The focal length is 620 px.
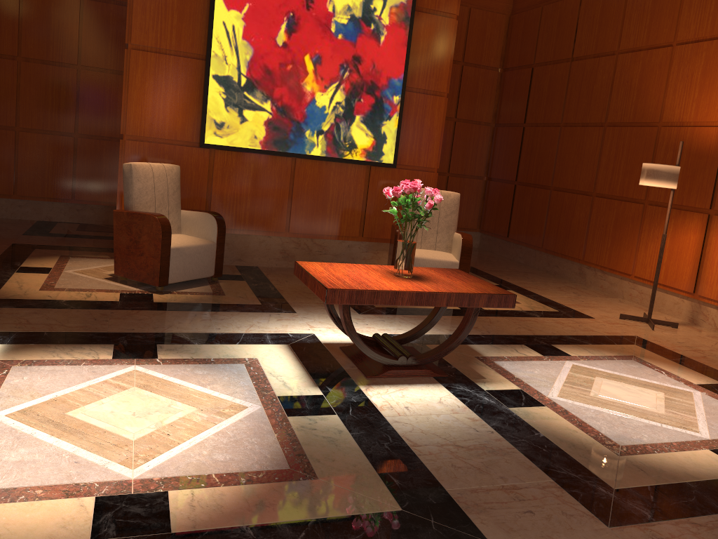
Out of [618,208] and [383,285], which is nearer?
[383,285]

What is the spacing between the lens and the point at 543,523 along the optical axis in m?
2.26

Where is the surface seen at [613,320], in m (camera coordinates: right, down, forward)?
(2.33, 0.69, 5.67)

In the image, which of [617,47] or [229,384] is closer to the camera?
[229,384]

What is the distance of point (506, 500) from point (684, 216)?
4.61 m

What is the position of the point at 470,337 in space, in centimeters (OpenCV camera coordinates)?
(82, 69, 457)

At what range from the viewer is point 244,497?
7.24 ft

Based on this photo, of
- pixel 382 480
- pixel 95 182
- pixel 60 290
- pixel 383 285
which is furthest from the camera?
pixel 95 182

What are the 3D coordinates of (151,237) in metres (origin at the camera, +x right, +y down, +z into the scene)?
(-1.61, -0.05, 4.83)

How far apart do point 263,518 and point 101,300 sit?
9.41 feet

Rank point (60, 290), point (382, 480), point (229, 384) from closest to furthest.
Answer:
point (382, 480)
point (229, 384)
point (60, 290)

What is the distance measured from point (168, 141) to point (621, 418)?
443 centimetres

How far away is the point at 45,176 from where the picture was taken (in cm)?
744

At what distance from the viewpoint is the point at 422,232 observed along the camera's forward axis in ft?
20.2

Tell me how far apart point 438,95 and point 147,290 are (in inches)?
142

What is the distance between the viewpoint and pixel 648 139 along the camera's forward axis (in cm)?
648

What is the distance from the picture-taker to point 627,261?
6.65 m

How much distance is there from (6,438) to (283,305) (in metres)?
2.59

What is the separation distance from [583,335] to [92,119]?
604cm

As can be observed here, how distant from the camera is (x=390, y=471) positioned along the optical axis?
2.51 meters

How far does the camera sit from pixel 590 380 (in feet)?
12.8

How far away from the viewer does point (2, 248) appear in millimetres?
5769

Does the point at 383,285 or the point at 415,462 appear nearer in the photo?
the point at 415,462
